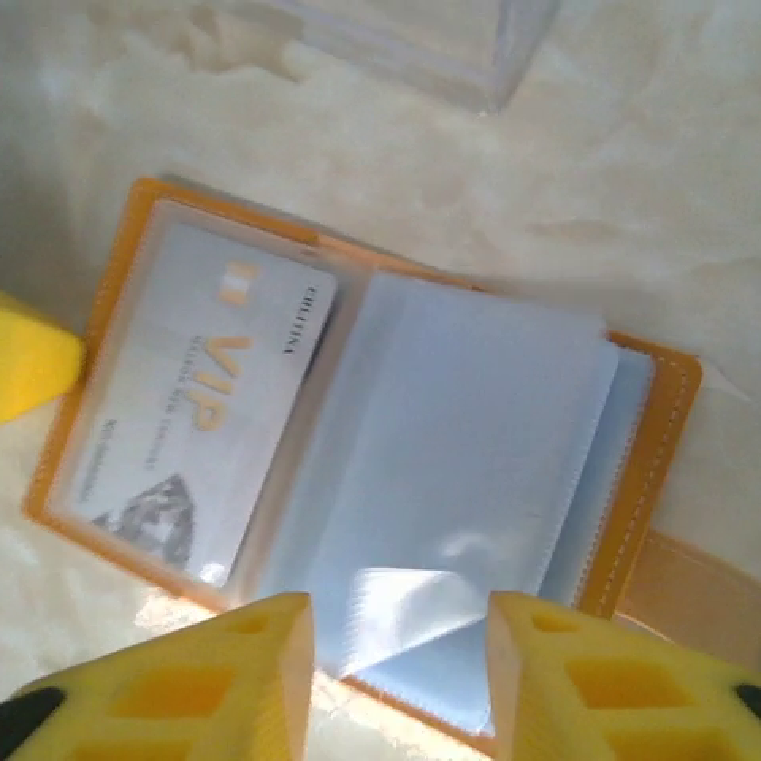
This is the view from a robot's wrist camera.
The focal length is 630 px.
Q: Is the VIP credit card still farther away than 5.8 in along the line the tool tip is pointing?
A: No
Q: At what distance from the camera does the card holder located at (x=615, y=531) appear in inches? Leave out the unit.
A: 5.6
Q: Left/right offset of the VIP credit card with respect to the end effector in inches?
A: 2.2 left
Q: Is the card holder located at (x=615, y=531) further left than the gripper is?
A: No
